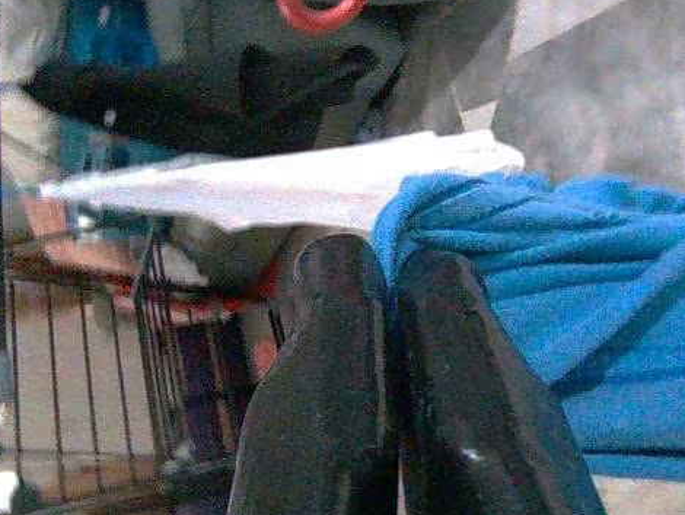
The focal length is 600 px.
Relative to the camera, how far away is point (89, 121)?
0.761 m

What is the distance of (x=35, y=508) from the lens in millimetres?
1095

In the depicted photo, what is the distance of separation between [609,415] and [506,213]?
4.0 cm

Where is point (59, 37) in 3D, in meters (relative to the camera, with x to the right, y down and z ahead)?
(-0.548, -0.425, 1.125)

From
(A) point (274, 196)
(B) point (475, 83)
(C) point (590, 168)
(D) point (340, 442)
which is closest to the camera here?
(D) point (340, 442)

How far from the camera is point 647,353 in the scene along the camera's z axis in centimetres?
10.7

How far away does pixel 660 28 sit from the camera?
2.632ft

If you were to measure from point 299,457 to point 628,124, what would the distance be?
36.31 inches

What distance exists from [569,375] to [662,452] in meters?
0.020

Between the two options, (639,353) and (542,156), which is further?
(542,156)

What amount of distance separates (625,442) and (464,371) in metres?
0.055

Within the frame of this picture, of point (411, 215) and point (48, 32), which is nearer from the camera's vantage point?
point (411, 215)

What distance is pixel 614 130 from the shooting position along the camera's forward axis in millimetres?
874

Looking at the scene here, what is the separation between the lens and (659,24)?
0.804m

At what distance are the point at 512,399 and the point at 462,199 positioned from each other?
49 millimetres

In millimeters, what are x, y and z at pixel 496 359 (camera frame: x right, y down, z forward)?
(18, 12, 68)

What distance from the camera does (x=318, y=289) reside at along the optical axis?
82mm

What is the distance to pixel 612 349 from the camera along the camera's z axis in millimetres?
107

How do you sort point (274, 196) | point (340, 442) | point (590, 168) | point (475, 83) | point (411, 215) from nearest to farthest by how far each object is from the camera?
point (340, 442) → point (411, 215) → point (274, 196) → point (590, 168) → point (475, 83)

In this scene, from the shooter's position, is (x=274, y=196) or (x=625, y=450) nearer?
(x=625, y=450)

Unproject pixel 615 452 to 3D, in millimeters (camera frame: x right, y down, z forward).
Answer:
(48, 34, 104)

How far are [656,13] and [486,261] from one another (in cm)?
87.6

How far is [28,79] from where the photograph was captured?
29.33 inches
